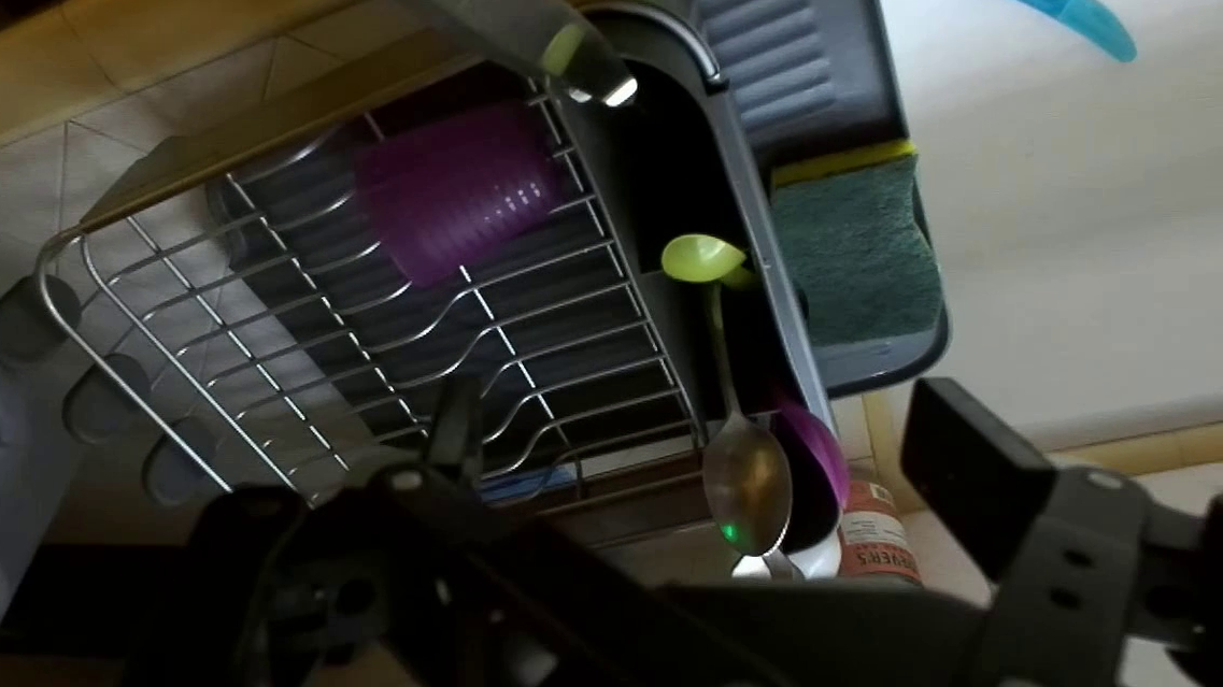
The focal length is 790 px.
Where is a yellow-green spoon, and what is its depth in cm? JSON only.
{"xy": [699, 259], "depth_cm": 32.5}
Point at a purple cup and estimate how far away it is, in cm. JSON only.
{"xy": [460, 175], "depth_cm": 36.3}
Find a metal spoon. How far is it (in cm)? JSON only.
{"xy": [747, 480], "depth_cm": 37.3}
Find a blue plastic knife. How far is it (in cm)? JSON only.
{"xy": [1072, 6], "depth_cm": 55.7}
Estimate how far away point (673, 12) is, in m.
0.301
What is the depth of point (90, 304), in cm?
45.5
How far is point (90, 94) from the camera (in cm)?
46.0
